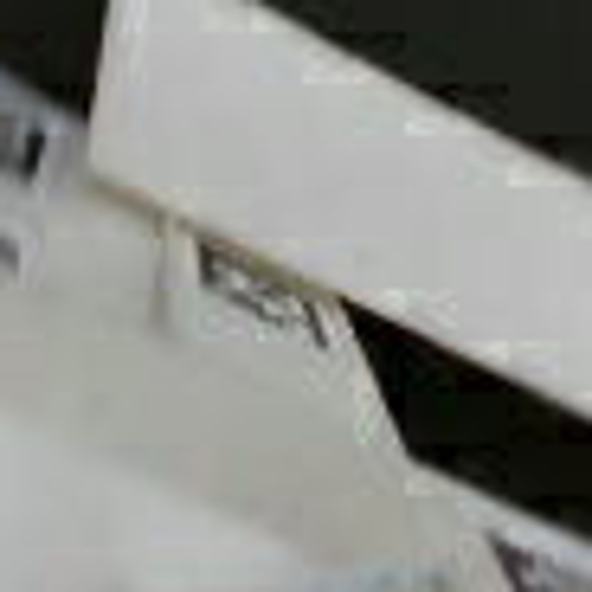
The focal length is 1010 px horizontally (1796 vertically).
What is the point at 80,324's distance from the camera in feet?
0.350

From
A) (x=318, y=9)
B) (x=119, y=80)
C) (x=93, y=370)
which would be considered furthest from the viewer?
(x=318, y=9)

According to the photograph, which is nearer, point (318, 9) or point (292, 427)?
point (292, 427)

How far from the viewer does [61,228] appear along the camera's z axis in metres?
0.153

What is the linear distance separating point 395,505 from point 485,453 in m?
0.106

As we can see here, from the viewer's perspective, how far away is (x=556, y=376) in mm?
169

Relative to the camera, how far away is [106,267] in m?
0.151

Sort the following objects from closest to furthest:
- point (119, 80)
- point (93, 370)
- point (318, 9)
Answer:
point (93, 370), point (119, 80), point (318, 9)

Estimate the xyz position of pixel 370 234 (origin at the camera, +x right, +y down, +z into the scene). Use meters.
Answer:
(0.012, -0.005, 0.161)

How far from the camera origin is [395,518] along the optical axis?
97 mm

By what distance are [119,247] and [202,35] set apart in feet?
0.073

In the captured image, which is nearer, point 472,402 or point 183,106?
point 183,106

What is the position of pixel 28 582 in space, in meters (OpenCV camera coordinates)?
(-0.023, 0.014, 0.087)

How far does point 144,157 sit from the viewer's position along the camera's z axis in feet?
0.510

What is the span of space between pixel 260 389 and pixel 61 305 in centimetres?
2.3

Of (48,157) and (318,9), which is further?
(318,9)

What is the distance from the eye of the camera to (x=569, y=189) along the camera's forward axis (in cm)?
16.5

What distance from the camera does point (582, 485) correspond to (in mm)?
204

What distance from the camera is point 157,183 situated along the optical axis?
156 millimetres

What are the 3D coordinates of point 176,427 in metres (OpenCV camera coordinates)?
(-0.012, 0.007, 0.098)

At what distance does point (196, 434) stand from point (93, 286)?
0.052 metres

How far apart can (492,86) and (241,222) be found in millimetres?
59
